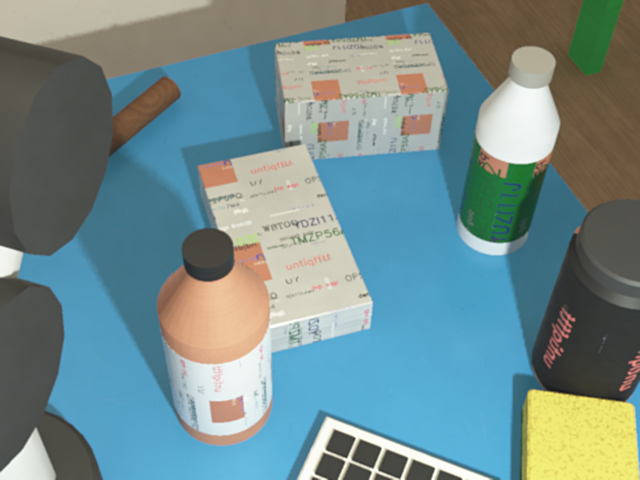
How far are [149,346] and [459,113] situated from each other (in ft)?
1.194

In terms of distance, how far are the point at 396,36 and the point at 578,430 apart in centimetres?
38.1

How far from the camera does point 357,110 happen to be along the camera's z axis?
808 mm

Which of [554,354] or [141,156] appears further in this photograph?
[141,156]

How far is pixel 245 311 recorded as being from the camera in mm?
577

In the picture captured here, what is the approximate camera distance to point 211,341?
57.4cm

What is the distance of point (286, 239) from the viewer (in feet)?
2.439

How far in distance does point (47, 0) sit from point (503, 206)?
61.1 centimetres

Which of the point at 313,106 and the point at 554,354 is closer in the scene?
the point at 554,354

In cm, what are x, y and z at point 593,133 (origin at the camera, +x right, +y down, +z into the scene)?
(60.3, -23.5, 213.0)

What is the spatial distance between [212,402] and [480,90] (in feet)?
1.435

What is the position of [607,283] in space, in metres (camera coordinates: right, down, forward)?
(0.175, 0.026, 0.588)

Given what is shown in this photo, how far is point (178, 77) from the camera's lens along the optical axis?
912 millimetres

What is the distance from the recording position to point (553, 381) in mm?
681

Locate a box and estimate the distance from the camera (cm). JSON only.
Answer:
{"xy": [360, 95], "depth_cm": 79.8}

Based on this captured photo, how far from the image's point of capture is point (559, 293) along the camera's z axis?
63.7 cm

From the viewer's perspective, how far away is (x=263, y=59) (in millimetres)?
931

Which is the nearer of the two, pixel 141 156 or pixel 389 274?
pixel 389 274
